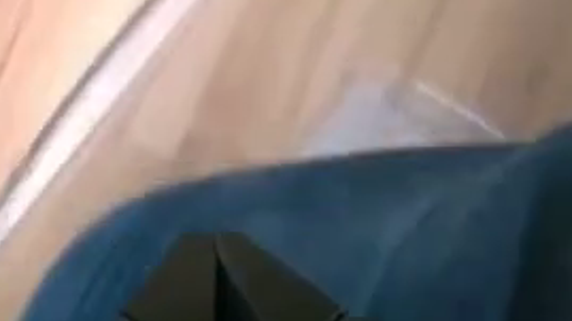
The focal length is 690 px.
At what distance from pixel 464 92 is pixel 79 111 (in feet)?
0.490

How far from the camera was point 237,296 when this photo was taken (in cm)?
8.3

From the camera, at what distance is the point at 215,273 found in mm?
88

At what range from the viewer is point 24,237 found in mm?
271

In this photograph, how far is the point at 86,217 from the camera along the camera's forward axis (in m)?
0.269

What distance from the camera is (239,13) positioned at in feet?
0.909

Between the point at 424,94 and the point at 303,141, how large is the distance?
46 millimetres

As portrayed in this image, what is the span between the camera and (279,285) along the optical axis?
0.085 m

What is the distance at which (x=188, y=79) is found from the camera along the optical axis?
27.5 centimetres

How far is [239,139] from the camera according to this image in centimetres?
26.6

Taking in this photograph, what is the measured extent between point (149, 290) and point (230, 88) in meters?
0.196

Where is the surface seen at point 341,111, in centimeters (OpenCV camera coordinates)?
(1.9, -1.8, 26.2)

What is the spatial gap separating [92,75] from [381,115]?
0.119 m

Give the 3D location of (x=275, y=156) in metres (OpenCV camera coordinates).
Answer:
(-0.005, -0.002, 0.262)
